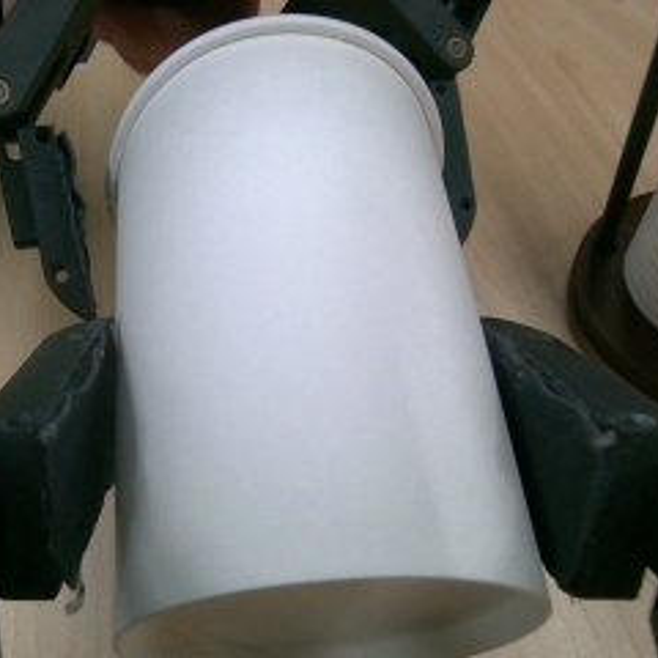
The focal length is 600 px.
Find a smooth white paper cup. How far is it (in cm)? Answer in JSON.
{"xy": [324, 533], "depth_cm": 6.0}
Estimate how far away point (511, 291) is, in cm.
23.9
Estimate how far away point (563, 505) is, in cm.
6.9
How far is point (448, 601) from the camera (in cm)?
6.5
